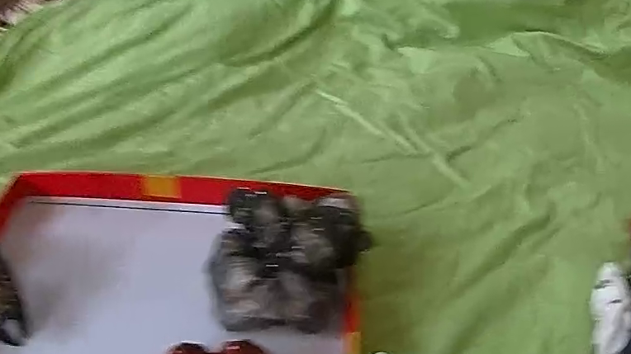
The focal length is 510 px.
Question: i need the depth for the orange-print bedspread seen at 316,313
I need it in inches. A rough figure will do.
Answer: orange-print bedspread not found

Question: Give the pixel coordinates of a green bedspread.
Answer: 462,63

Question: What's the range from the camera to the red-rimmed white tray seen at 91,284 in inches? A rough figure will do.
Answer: 12 inches

